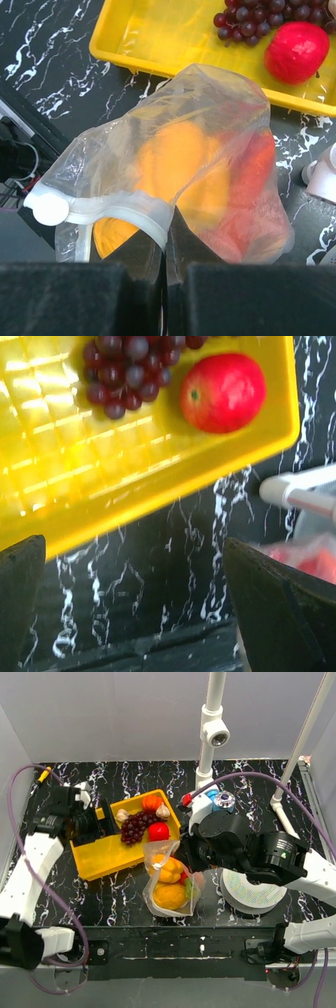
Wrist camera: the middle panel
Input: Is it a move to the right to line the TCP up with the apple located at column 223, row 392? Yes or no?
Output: Yes
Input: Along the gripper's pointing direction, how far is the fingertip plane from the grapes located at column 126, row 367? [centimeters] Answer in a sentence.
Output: The remaining forward travel before the fingers are even with the grapes located at column 126, row 367 is 17.4cm.
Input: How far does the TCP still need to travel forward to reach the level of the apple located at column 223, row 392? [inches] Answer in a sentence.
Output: Ignoring sideways offset, the apple located at column 223, row 392 is ahead of the fingertips along the approach axis by 6.5in.
